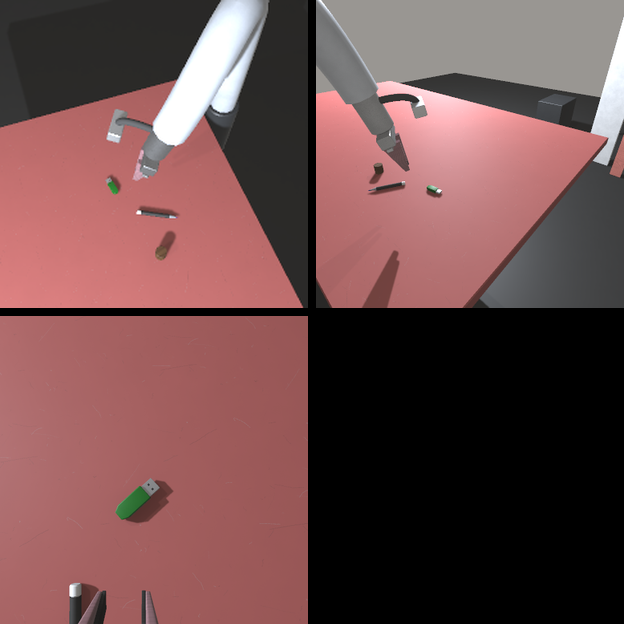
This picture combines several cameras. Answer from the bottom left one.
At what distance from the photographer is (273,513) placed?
0.217m

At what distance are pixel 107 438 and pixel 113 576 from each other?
12.5 centimetres

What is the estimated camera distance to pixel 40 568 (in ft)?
0.704

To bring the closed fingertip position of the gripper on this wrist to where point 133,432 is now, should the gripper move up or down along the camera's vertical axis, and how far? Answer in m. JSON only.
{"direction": "up", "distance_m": 0.104}

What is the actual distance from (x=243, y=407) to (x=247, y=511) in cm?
9.8

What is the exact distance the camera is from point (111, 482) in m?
0.227

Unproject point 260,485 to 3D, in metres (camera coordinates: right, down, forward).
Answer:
(0.096, 0.014, 0.222)

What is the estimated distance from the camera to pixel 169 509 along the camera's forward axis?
0.221m

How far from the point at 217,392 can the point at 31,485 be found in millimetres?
199

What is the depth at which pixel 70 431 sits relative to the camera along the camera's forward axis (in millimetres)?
238

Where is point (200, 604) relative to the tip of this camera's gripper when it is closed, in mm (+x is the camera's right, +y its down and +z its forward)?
(54, 44, 77)

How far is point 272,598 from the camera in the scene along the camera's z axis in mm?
205

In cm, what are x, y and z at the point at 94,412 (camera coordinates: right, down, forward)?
(-5.9, -5.7, 24.0)

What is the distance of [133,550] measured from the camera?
0.215 m

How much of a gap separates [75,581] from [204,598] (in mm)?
112

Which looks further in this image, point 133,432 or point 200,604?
point 133,432

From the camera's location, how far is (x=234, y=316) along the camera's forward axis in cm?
25.5

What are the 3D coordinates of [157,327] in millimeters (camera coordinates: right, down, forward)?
(3, -149, 256)

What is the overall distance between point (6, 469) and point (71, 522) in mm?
83

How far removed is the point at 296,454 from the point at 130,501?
157mm

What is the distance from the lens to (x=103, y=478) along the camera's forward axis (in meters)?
0.228
